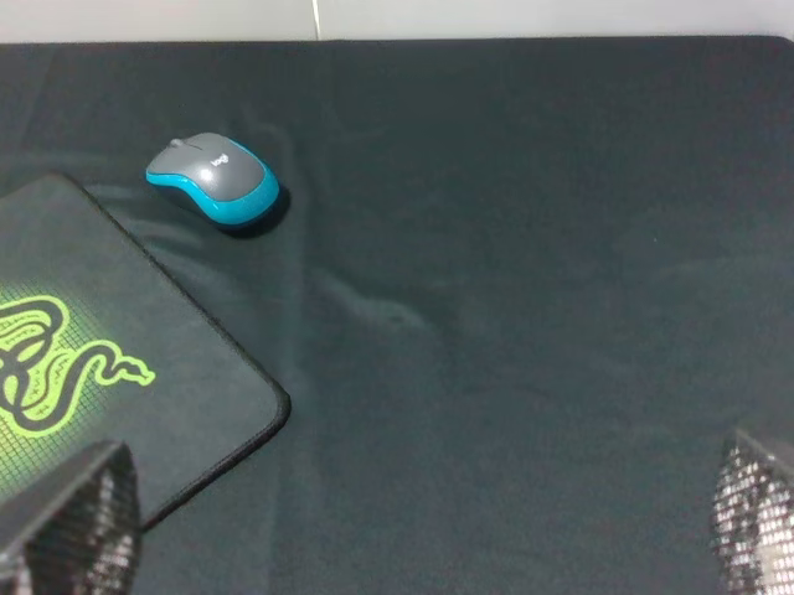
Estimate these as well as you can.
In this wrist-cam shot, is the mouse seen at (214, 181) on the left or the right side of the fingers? Left
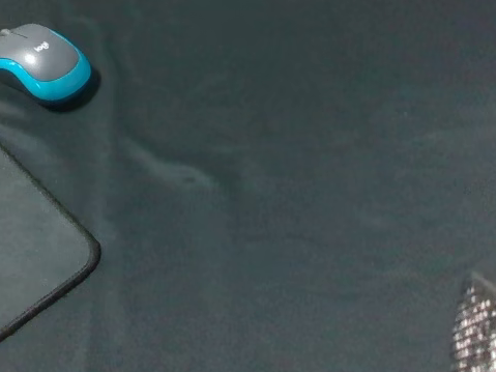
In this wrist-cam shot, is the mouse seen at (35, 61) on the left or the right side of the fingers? Left
